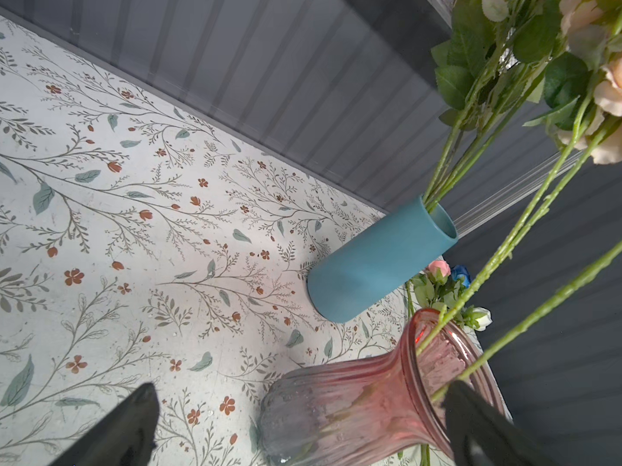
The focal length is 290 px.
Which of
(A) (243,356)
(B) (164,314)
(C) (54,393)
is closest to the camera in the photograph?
(C) (54,393)

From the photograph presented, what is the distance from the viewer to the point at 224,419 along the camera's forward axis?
0.299 m

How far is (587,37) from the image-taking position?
0.214 meters

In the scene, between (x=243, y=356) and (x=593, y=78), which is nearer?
(x=593, y=78)

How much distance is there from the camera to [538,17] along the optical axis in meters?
0.273

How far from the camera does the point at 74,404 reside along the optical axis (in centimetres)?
23.4

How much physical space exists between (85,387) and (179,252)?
0.520 feet

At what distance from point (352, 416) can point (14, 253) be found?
1.089 feet

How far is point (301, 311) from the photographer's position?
439 millimetres

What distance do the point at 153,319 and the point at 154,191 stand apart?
168mm

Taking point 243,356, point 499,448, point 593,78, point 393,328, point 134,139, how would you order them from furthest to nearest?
point 393,328, point 134,139, point 243,356, point 593,78, point 499,448

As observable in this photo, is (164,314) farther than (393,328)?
No

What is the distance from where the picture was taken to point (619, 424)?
1.837 feet

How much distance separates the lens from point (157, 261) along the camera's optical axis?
1.117ft

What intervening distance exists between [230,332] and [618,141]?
0.389 meters

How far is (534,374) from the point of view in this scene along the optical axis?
0.674m

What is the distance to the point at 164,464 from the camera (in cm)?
25.1

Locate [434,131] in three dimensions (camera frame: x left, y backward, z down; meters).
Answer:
(-0.272, -0.655, -0.211)

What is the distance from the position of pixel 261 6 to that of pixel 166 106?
0.215 metres

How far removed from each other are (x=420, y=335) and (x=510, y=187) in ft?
2.444

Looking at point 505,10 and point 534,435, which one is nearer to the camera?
point 505,10

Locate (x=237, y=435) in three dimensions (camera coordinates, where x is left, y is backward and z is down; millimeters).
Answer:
(77, -299, 196)

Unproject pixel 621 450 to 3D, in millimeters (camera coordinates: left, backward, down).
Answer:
(-560, -550, 369)
